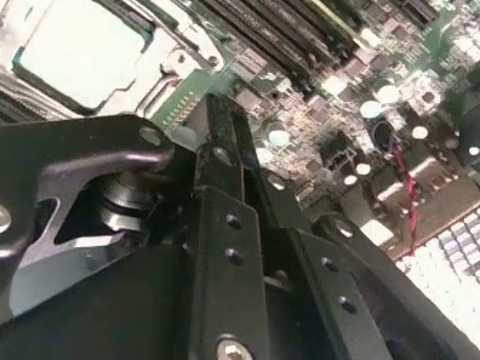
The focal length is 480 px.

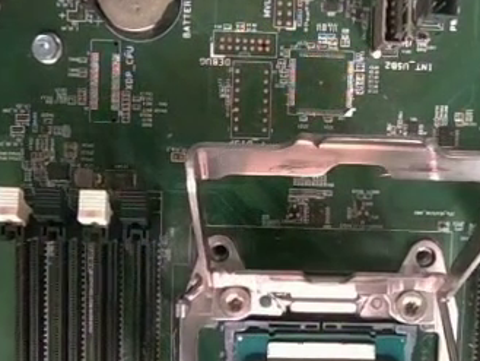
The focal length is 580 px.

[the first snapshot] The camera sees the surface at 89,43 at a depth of 0.191 m.
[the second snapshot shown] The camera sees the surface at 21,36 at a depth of 0.160 m.
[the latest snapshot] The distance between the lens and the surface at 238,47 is 0.158 m.
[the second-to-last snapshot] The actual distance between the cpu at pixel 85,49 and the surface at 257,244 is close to 0.139 m.
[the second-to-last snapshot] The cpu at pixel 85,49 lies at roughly 0.193 m from the camera.
